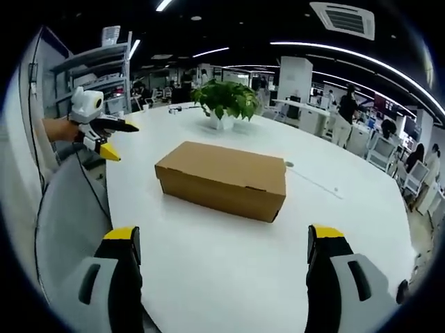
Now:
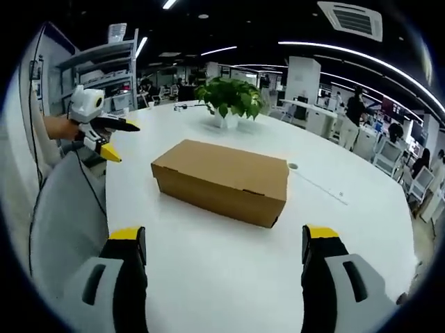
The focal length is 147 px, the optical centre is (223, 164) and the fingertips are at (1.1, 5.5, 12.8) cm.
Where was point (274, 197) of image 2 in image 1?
[275, 193]
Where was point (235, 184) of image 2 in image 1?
[236, 181]
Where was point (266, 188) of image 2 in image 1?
[266, 184]
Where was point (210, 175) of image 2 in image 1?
[212, 175]
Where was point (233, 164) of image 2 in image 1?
[234, 163]
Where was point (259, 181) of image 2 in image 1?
[258, 178]
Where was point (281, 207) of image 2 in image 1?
[281, 202]
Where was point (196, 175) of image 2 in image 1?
[199, 175]
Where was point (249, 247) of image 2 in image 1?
[252, 241]
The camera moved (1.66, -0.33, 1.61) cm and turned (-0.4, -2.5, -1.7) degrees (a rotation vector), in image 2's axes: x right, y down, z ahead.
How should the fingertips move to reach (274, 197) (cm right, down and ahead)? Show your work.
Same point in image 1: (275, 193)
Lens distortion: small
Without the rotation = (275, 193) rotated by (0.4, 2.5, 1.7) degrees = (281, 194)
Disparity in x = 281 - 274 = 7 px, too small to triangulate
Depth ≈ 23.5 cm
Right of the camera ≈ 8.7 cm
Down from the camera ≈ 5.7 cm
Offset = (right, down, depth) - fingertips = (8.7, 5.7, 23.5) - (1.1, 5.5, 12.8) = (7.6, 0.2, 10.7) cm
Between the fingers? no
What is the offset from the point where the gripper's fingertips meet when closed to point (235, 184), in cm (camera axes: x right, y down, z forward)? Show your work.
Same point in image 1: (236, 181)
Lens distortion: small
Without the rotation = (236, 181) rotated by (0.4, 2.5, 1.7) degrees = (242, 181)
Disparity in x = 242 - 235 = 7 px, too small to triangulate
Depth ≈ 26.4 cm
Right of the camera = (x - centre x) × depth / focal length = (235 - 223) × 26.4 / 147 = 2.2 cm
Down from the camera = (y - centre y) × depth / focal length = (184 - 164) × 26.4 / 147 = 3.6 cm
Offset = (right, down, depth) - fingertips = (2.2, 3.6, 26.4) - (1.1, 5.5, 12.8) = (1.1, -1.9, 13.6) cm
Between the fingers? no
